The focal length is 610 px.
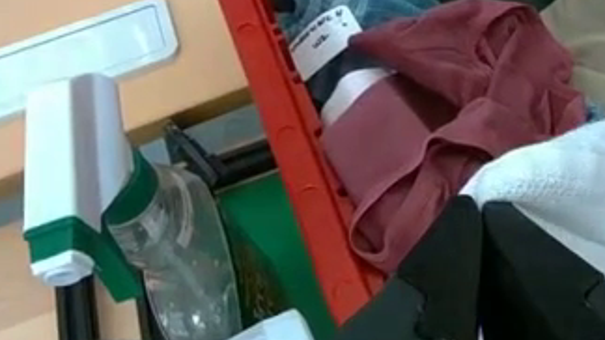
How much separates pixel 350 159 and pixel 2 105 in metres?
0.40

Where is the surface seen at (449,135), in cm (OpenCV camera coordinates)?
(6.4, -1.5, 25.6)

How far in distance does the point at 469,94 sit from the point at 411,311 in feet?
0.81

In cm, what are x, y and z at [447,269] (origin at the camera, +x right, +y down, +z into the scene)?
(1.8, 1.2, 7.4)

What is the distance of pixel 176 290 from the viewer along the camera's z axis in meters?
0.29

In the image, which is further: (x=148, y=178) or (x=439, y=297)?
(x=148, y=178)

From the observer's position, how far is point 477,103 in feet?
0.92

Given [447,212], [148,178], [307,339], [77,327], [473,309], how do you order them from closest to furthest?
[473,309], [447,212], [307,339], [148,178], [77,327]

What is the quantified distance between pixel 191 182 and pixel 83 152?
0.314ft

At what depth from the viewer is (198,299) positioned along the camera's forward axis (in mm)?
297

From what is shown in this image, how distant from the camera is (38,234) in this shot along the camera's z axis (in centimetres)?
19.4

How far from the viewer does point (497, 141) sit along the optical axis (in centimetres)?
25.8

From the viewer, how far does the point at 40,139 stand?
0.21m

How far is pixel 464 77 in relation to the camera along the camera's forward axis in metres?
0.30

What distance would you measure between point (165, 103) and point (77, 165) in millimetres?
323

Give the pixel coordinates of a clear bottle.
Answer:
(174, 243)

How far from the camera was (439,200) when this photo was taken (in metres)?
0.25

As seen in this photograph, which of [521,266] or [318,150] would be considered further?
[318,150]
